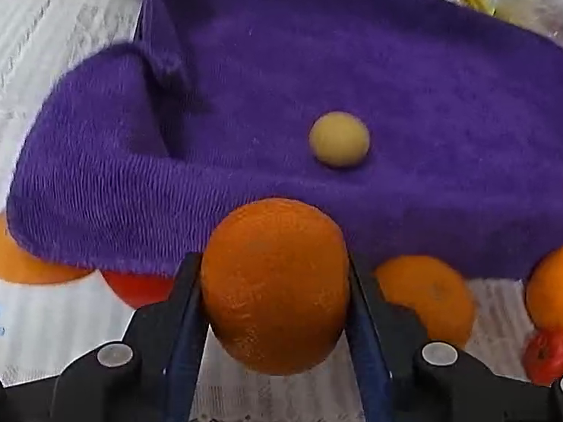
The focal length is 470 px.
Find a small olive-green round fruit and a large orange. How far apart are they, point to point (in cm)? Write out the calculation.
Small olive-green round fruit: at (340, 139), depth ~ 19.4 cm
Large orange: at (276, 263), depth ~ 9.7 cm
Difference across the image ~ 3.9 cm
Depth difference = 19.4 - 9.7 = 9.7 cm
Distance = sqrt(difference across the image**2 + depth difference**2) = sqrt(3.9**2 + 9.7**2) = 10.5 cm
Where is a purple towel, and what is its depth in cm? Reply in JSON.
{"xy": [188, 122], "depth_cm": 20.1}
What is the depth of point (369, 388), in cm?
8.0
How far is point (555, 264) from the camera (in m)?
0.168
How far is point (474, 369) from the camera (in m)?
0.071
